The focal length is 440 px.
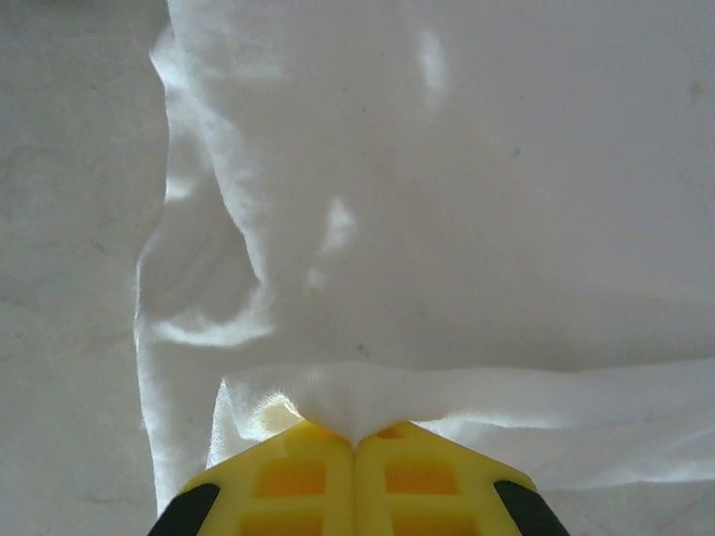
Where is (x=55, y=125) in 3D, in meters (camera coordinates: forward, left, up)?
(0.166, 0.113, 0.055)

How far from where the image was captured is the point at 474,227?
0.672 feet

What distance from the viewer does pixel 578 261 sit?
219 mm

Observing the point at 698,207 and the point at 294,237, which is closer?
the point at 294,237

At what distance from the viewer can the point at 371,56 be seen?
179mm

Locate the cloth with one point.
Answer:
(358, 396)

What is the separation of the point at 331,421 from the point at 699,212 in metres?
0.24

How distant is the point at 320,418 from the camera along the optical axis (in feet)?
0.27

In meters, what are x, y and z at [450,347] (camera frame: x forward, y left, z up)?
(0.218, -0.050, -0.039)

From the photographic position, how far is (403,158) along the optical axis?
0.628 ft

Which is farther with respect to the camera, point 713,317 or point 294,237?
point 713,317

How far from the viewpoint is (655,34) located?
19.7 cm

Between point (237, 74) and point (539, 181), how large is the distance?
5.55 inches

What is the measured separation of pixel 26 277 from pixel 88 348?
38mm

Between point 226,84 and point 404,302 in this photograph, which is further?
point 404,302

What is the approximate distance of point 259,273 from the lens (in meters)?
0.19

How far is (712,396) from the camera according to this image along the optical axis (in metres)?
0.25

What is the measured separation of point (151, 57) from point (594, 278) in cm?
22.5
